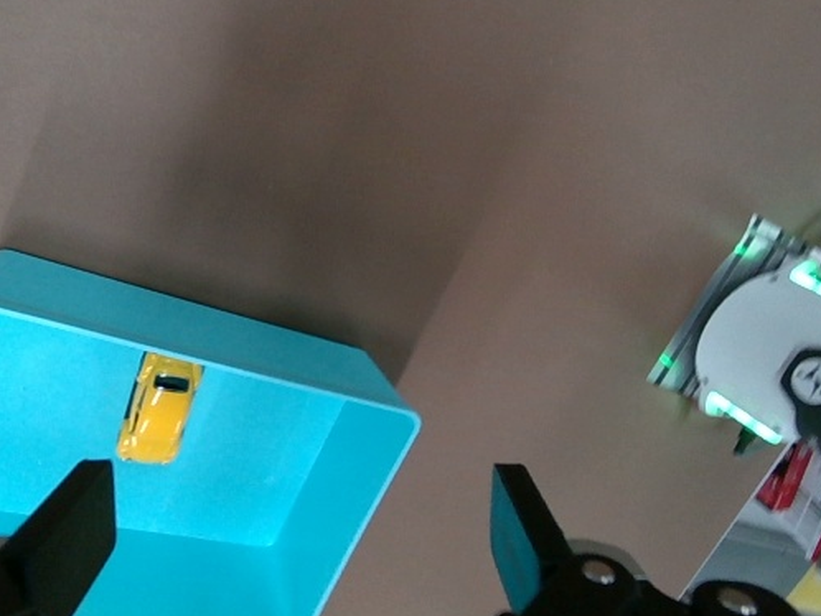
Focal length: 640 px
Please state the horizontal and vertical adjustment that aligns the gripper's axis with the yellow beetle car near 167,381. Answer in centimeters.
12 centimeters left and 8 centimeters down.
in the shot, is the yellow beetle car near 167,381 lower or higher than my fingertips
Higher.
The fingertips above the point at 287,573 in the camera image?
Yes.
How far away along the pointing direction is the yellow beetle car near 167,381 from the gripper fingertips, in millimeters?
304 millimeters.
